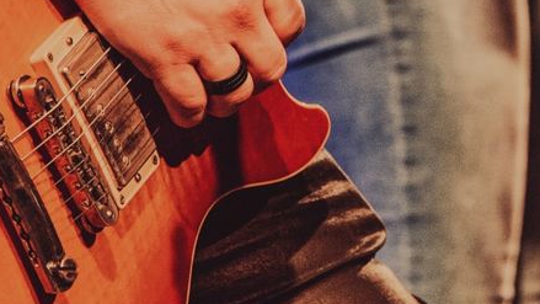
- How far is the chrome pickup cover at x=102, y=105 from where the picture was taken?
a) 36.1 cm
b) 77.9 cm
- b
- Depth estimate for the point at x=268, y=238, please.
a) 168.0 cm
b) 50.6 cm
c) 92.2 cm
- c
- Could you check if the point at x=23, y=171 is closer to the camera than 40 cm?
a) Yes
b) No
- b
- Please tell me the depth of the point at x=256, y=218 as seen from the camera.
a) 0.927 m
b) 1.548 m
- a
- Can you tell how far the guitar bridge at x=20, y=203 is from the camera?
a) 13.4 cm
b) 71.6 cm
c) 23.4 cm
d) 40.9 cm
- b
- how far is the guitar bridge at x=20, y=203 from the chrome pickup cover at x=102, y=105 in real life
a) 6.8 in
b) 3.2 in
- b
